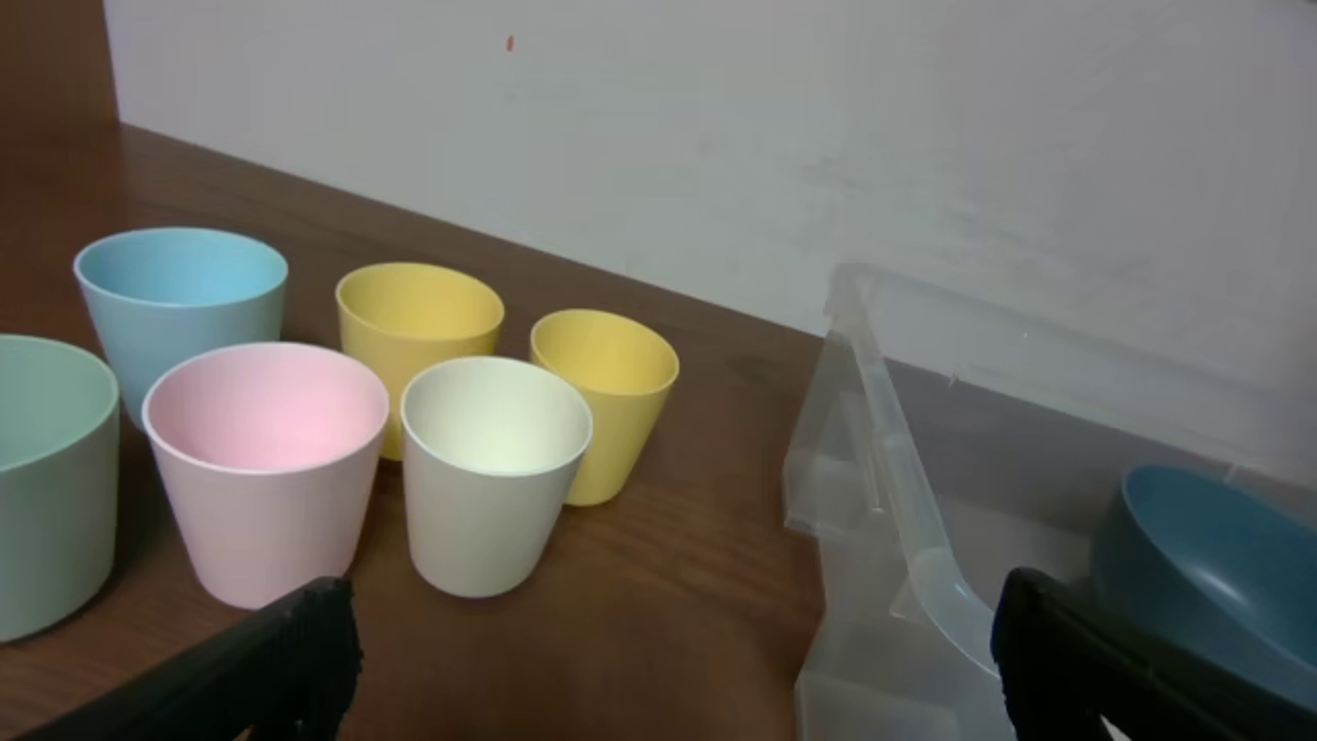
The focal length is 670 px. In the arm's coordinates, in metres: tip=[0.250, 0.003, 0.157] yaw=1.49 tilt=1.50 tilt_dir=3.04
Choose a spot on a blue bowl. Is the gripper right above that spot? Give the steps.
Blue bowl: pixel (1204, 558)
Going straight down, the gripper lands: below the image
Gap right in the image ≈ 0.352 m
Gap up in the image ≈ 0.203 m
Image right, in the arm's axes = (cos(yaw), sin(yaw)) = (cos(1.49), sin(1.49)) = (0.081, 0.997)
Image up, in the arm's axes = (-sin(yaw), cos(yaw)) = (-0.997, 0.081)
Move = gap right · image right + gap up · image up = 0.352 · (0.081, 0.997) + 0.203 · (-0.997, 0.081) = (-0.174, 0.367) m
New position = tip + move = (0.250, 0.003) + (-0.174, 0.367) = (0.076, 0.370) m
Distance to move = √((-0.174)² + 0.367²) = 0.406 m
Lined up (within 0.02 m)? 0.406 ≥ 0.02, so no
